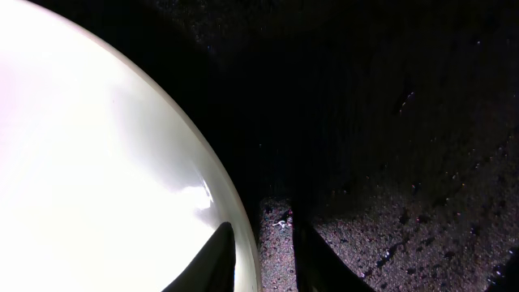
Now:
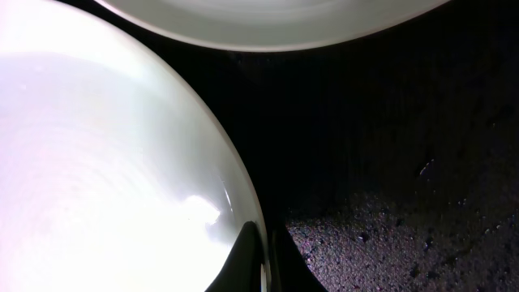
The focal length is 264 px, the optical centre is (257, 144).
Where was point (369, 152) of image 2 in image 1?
[341, 92]
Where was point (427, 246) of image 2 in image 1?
[415, 188]
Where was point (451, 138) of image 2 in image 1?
[430, 64]
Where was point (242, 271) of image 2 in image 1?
on the gripper
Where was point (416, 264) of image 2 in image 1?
[405, 209]
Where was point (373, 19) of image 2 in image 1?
out of view
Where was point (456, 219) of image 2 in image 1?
[443, 156]
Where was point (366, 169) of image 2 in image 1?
[340, 113]
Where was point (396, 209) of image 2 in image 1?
[377, 153]
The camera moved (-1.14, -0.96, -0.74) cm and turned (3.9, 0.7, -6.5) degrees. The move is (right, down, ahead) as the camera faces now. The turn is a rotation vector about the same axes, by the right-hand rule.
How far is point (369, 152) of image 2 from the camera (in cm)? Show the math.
In image 1: (341, 92)
Lens distortion: small
Corrected for the turn = (341, 92) rotated by (-3.9, -0.7, 6.5) degrees = (341, 120)
Shift in y = 120 − 152 = -32 px
Pixels from centre = 120 − 144 = -24 px
Depth = (focal length × move down − pixels from centre × move ahead) ÷ shift = (264 × (-0.96) − (-24) × (-0.74)) ÷ (-32) = (-253.44 − 17.76) ÷ (-32) = -271.2 ÷ (-32) = 8.5 cm
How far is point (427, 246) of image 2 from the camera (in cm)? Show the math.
In image 1: (415, 188)
Lens distortion: small
Corrected for the turn = (415, 188) rotated by (-3.9, -0.7, 6.5) degrees = (406, 224)
Shift in y = 224 − 246 = -22 px
Pixels from centre = 224 − 144 = 80 px
Depth = (focal length × move down − pixels from centre × move ahead) ÷ shift = (264 × (-0.96) − 80 × (-0.74)) ÷ (-22) = (-253.44 − (-59.2)) ÷ (-22) = -194.24 ÷ (-22) = 8.8 cm
